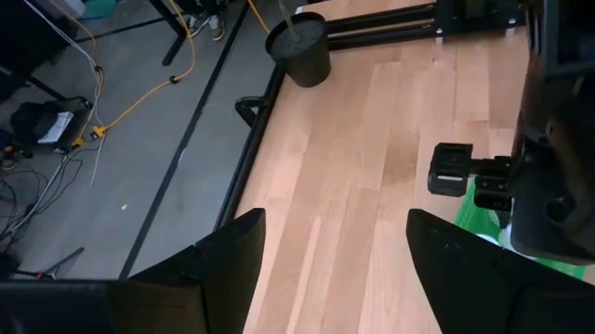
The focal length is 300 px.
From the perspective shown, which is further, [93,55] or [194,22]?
[93,55]

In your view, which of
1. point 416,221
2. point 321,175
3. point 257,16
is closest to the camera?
point 416,221

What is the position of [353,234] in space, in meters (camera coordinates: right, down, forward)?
(0.077, 0.092, 0.434)

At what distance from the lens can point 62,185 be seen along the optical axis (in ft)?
7.979

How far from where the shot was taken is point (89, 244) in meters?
1.967

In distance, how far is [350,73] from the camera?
588 mm

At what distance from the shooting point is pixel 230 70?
232.4 centimetres

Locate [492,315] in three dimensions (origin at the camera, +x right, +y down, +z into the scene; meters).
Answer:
(0.042, 0.032, 0.065)

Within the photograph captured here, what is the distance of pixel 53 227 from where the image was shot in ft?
7.232

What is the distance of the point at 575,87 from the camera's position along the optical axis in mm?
149

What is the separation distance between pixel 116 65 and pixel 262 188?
133.59 inches

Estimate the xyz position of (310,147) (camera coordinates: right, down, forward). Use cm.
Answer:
(1.7, -4.0, 53.8)

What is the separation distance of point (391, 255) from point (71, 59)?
4620 mm

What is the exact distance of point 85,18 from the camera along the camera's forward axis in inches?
167.57

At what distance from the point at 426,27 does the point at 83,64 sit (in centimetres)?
411.6

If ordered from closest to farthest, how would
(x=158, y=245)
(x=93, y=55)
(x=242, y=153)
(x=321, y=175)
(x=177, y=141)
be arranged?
(x=321, y=175)
(x=242, y=153)
(x=158, y=245)
(x=177, y=141)
(x=93, y=55)

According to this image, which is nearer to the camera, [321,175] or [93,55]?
[321,175]

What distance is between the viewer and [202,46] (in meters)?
2.660

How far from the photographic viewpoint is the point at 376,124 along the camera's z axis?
0.509 meters

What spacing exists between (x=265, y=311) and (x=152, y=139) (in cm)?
217.4

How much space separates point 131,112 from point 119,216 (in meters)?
1.020

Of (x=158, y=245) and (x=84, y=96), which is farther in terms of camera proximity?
(x=84, y=96)

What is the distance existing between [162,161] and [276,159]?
1.797m
